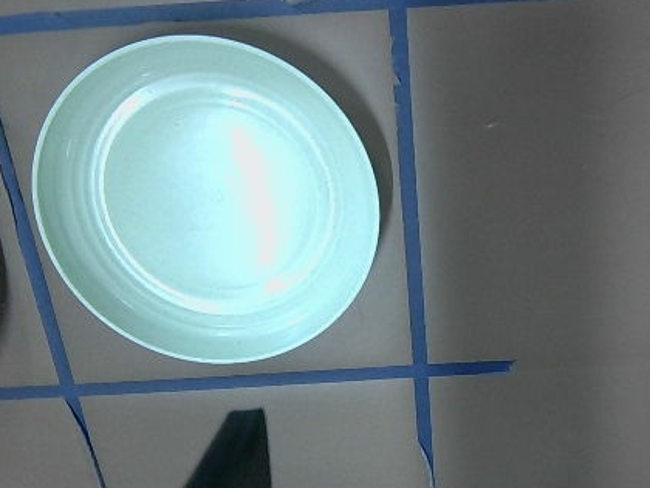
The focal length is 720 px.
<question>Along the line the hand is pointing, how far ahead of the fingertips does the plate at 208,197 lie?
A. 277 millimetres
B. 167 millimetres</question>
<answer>A.</answer>
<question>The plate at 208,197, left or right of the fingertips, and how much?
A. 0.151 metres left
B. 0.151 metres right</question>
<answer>A.</answer>
